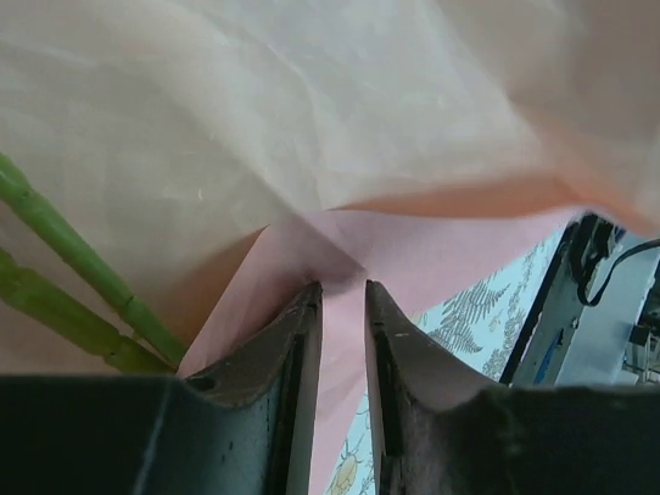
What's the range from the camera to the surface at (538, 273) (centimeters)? 33.0 centimeters.
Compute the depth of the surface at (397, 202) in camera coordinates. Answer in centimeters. 17.5 centimeters.
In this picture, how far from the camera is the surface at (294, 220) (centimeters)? 13.8 centimeters.
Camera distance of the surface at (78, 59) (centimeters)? 8.6 centimeters.
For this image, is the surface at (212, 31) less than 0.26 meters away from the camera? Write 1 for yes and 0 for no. 1
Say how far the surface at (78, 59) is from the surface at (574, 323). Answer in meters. 0.427 meters.
